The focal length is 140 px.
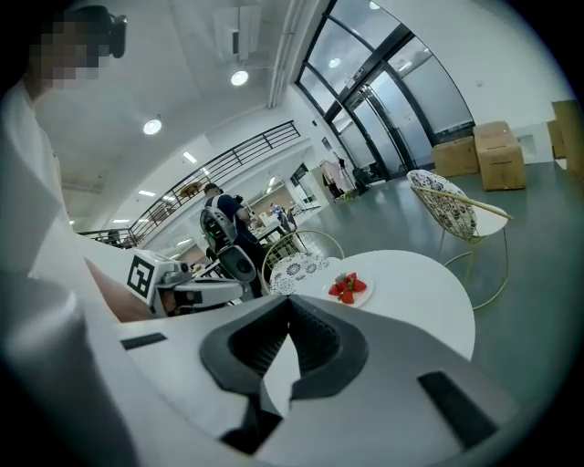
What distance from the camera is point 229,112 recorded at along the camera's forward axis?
3858mm

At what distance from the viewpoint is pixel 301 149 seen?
462.7 centimetres

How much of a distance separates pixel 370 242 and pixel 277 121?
17.697 feet

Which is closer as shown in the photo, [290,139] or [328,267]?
[328,267]

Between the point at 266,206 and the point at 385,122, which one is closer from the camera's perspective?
the point at 385,122

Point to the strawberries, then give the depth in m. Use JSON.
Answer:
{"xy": [349, 289], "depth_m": 0.339}

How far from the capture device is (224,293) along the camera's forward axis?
0.18 metres

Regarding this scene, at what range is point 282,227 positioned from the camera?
2100 mm

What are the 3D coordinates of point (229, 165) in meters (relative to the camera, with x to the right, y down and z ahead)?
(-2.185, -2.303, 4.377)

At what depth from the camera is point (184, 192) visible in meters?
4.29

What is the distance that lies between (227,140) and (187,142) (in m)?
1.55

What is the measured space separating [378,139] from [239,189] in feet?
15.13

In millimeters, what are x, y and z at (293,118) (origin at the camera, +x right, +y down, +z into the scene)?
(76, -4340, 4455)

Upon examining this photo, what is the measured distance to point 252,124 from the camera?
14.201 ft

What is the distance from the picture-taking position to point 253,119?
4.31 m

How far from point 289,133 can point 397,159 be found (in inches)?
151.92

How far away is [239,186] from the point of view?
4.57m

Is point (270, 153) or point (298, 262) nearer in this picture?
point (298, 262)
